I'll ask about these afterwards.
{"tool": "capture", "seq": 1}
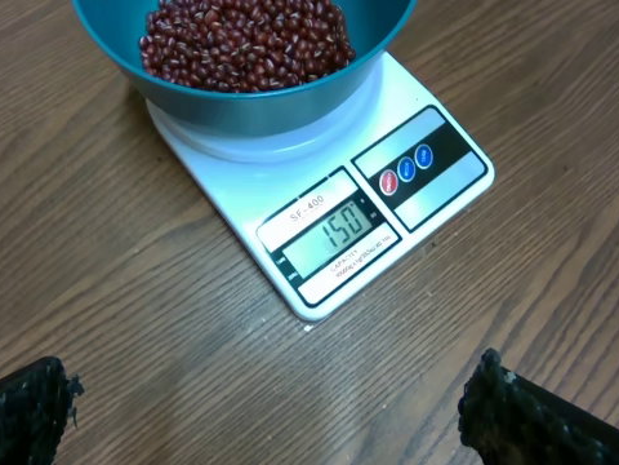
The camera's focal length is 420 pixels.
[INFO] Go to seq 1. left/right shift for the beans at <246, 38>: Left by 1.5 centimetres
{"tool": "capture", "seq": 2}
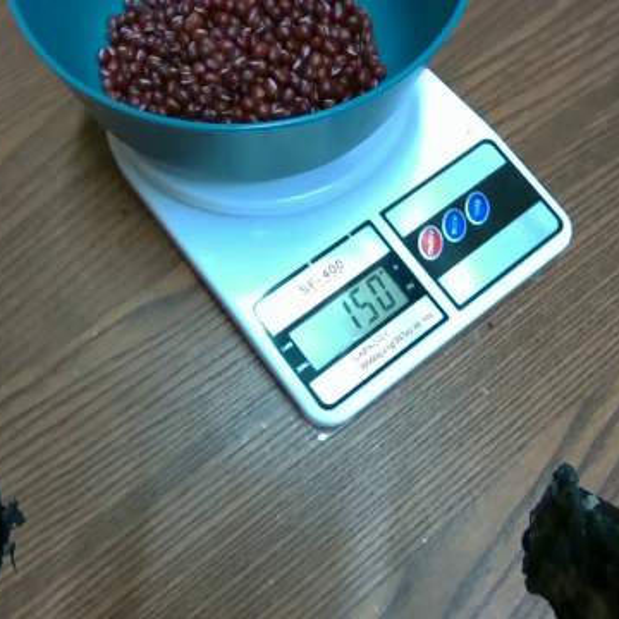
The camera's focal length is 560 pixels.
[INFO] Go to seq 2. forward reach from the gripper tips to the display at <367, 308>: 14.5 centimetres
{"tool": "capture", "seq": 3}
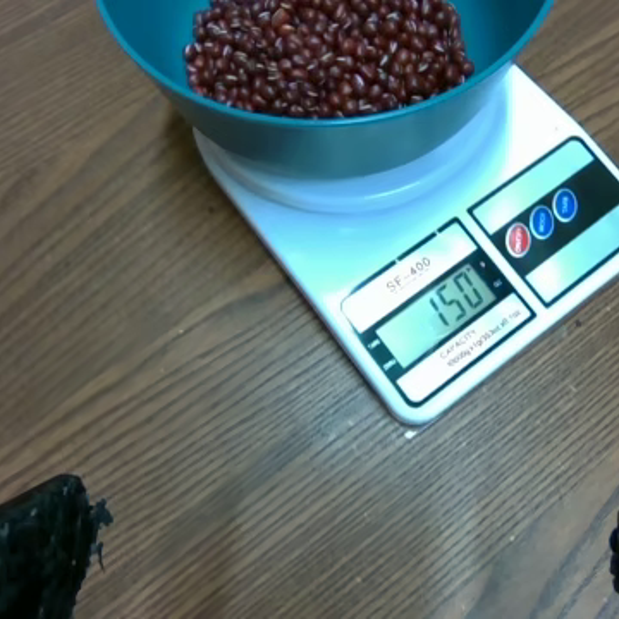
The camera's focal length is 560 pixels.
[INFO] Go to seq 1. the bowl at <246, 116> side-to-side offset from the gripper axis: Left by 1.2 centimetres
